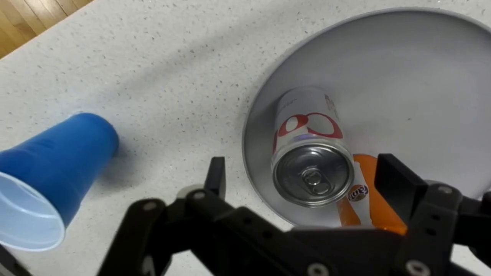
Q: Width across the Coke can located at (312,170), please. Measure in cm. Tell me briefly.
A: 4.8 cm wide.
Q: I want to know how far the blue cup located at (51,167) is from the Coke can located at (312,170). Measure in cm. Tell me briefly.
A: The distance is about 20.4 cm.
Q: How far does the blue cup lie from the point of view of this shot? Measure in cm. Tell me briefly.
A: Approximately 22.5 cm.
